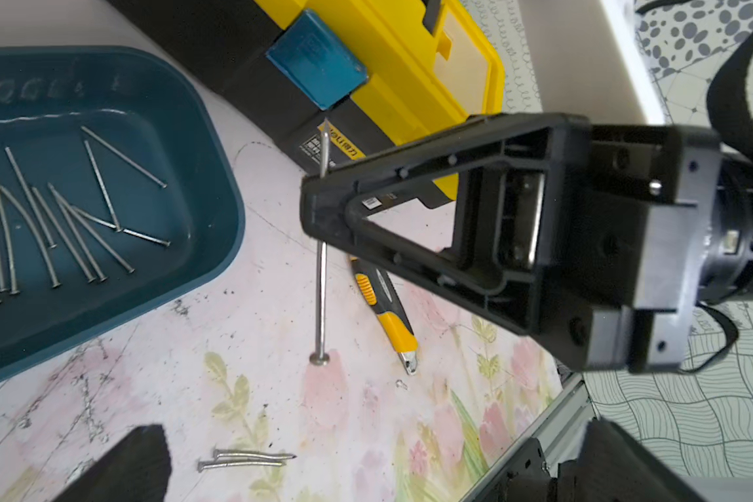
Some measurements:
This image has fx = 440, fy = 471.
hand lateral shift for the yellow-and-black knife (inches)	1.0 to the right
